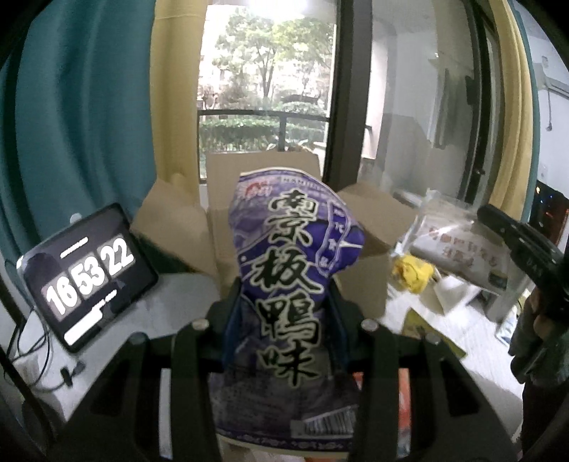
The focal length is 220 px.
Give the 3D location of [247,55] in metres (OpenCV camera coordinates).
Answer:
(-0.079, -0.403, 0.377)

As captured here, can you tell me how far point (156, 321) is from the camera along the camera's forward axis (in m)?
0.30

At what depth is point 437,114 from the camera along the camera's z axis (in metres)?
0.60

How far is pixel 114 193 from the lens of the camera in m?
0.30

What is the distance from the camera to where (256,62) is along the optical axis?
1.282 feet

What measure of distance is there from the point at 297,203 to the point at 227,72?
0.47 m

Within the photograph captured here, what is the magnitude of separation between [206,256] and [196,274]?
0.19m

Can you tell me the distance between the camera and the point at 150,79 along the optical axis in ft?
0.72

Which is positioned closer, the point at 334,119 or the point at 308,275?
the point at 308,275

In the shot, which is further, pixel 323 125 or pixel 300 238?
pixel 323 125

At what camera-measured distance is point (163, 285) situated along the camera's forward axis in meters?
0.38

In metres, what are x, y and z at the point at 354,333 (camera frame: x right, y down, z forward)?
(0.028, 0.039, 0.074)

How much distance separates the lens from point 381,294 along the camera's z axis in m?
0.32

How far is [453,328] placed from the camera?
29.3cm

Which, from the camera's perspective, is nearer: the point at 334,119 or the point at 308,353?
the point at 308,353

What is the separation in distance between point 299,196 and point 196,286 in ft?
1.14

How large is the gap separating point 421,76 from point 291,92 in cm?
50.0

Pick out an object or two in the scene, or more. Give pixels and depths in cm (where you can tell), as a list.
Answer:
- bench (171,306): 33.8 cm
- purple snack bag (292,270): 10.3 cm
- clock tablet (89,270)
